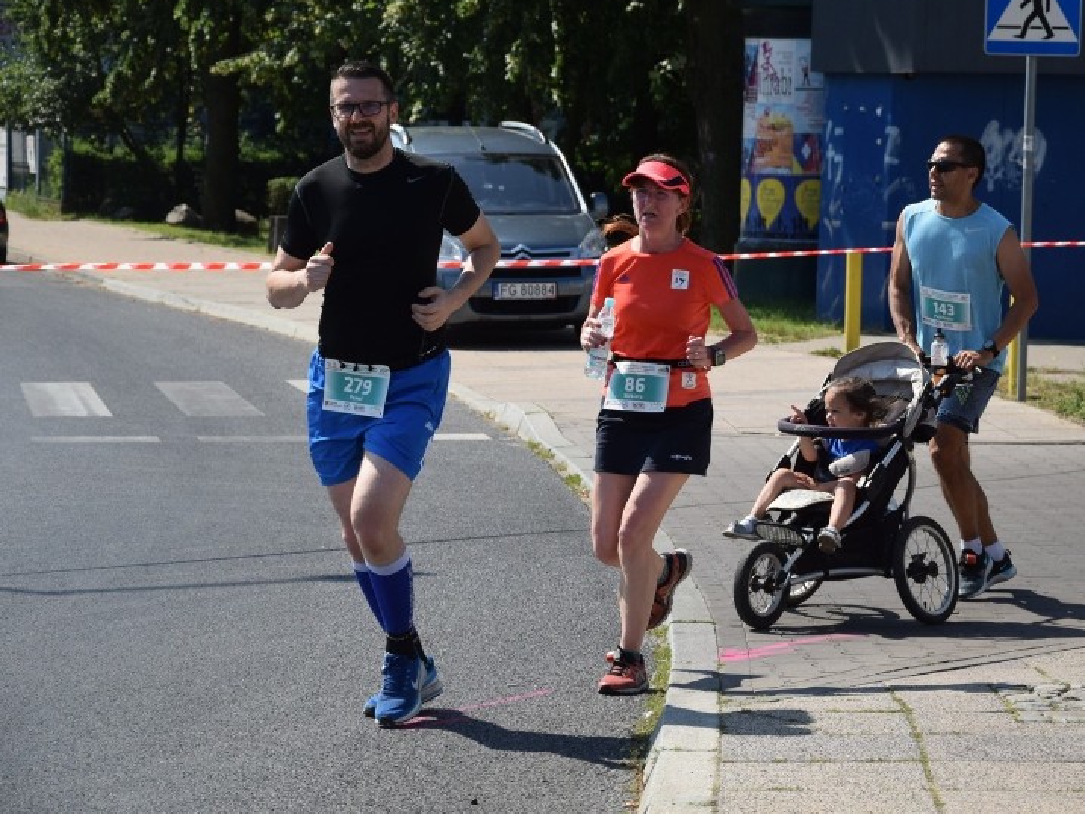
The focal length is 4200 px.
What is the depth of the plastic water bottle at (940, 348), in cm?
1546.0
